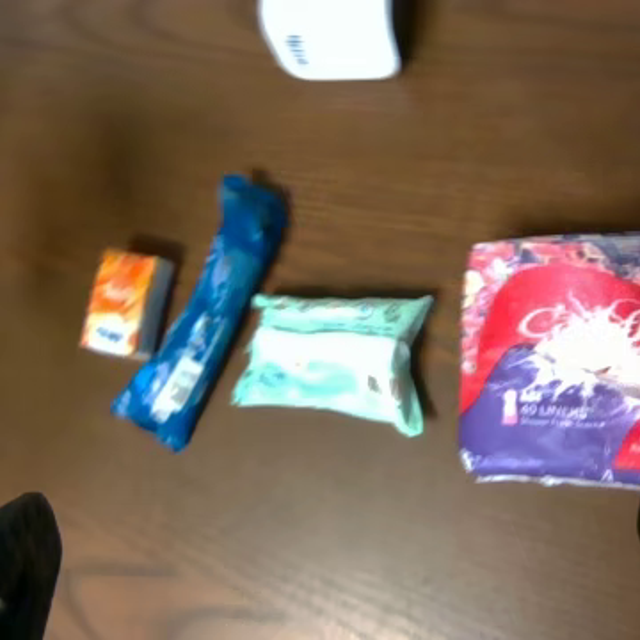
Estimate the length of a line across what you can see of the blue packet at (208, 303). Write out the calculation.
True size: about 18.6 cm
Opposite edges: (147, 429), (265, 189)
Size in pixels = sqrt((265 - 147)^2 + (429 - 189)^2) = 267 px
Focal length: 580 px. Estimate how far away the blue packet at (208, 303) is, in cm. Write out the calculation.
Depth = focal length * true size / size in pixels = 580 * 18.6 / 267 = 40.4 cm
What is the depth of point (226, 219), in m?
0.389
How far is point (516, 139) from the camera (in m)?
0.370
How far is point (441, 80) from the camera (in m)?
0.397
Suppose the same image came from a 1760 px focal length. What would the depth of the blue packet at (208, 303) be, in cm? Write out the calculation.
Depth = focal length * true size / size in pixels = 1760 * 18.6 / 267 = 122.6 cm
